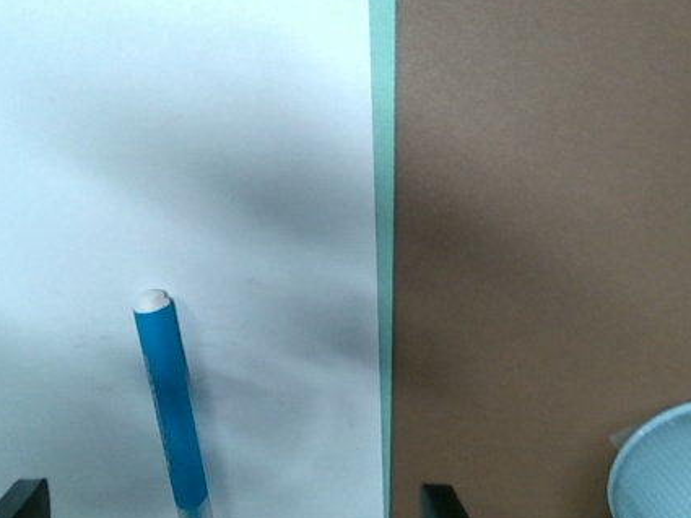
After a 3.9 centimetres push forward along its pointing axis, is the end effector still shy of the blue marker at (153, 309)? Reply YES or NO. YES
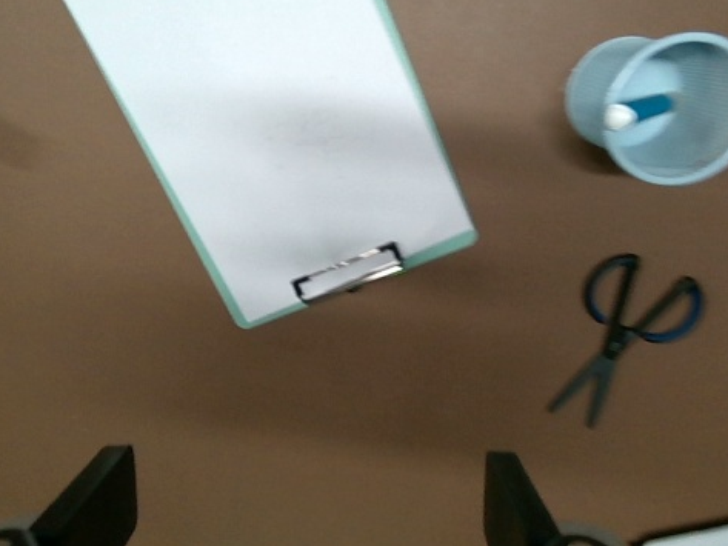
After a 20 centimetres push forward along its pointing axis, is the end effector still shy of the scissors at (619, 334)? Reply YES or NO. YES
